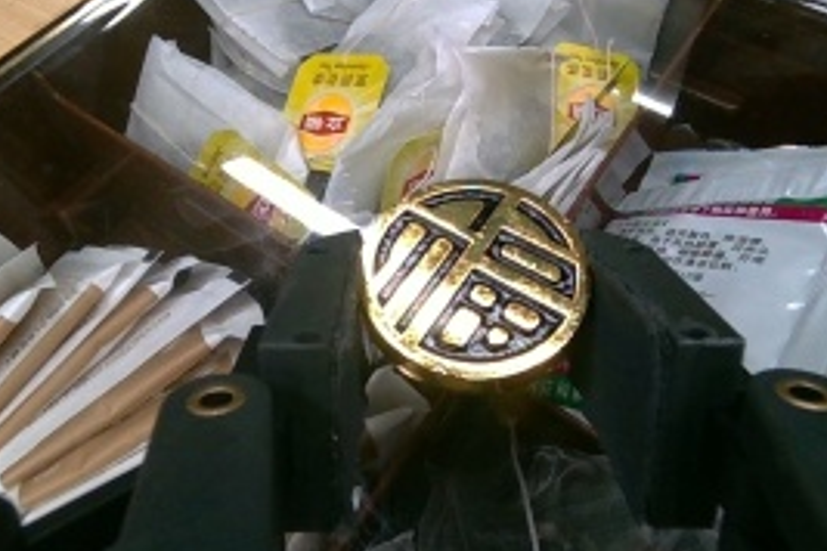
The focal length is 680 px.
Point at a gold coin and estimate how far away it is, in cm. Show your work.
Pixel: (472, 252)
Opposite edges: (367, 284), (586, 284)
Size in pixels = 586 - 367 = 219 px
Real size ≈ 2.9 cm
Distance = focal length * real size / size in pixels = 680 * 2.9 / 219 = 9.0 cm
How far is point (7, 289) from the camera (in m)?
0.150
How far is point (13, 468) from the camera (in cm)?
12.3
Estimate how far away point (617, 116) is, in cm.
15.3
